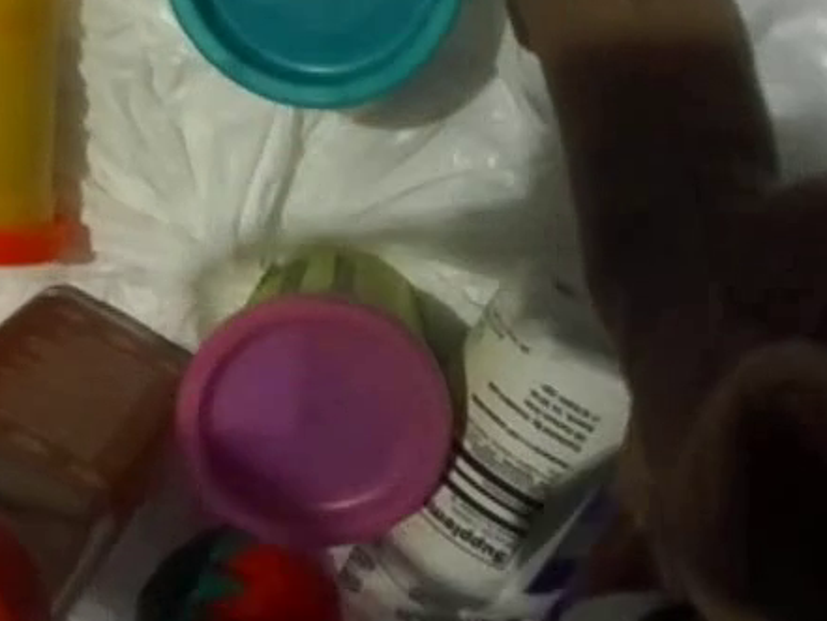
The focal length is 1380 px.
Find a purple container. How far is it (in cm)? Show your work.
Position in the image: (315, 400)
Edges: (177, 422), (452, 422)
Size in the image = 452 - 177 = 275 px
Physical size ~ 5.1 cm
Depth = focal length * physical size / size in the image = 1380 * 5.1 / 275 = 25.6 cm
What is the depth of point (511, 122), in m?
0.283
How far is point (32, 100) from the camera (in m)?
0.263
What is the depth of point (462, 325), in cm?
29.8
